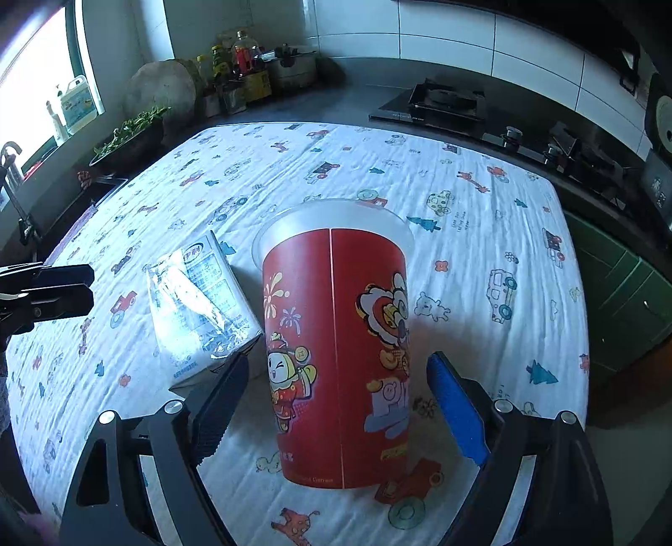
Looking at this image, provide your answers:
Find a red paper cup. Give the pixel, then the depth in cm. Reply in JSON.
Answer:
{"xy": [340, 349], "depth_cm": 9.1}

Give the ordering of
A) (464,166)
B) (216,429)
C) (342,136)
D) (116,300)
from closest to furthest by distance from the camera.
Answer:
(216,429), (116,300), (464,166), (342,136)

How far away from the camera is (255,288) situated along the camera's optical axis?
0.638 feet

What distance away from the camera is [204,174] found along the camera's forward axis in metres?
0.339

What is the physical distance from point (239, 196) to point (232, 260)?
0.109 m

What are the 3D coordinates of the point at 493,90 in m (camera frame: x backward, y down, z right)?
(-0.549, -0.648, 0.526)

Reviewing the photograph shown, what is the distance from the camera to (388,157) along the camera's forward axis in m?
0.311

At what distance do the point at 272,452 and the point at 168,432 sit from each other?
0.087 metres

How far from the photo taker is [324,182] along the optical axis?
0.916 ft

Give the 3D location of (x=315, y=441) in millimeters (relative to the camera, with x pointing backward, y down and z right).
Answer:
(-81, 56, -7)

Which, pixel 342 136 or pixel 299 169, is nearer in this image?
pixel 299 169

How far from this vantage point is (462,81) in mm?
584

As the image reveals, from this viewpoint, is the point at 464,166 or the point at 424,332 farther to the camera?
the point at 464,166

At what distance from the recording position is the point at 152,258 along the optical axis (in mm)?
233

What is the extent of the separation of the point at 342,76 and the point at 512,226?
3.024 ft

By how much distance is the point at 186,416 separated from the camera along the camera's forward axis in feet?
0.216

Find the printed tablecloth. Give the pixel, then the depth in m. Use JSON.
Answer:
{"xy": [462, 202], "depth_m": 0.245}

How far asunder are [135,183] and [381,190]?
0.502 meters

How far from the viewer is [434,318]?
16.8cm
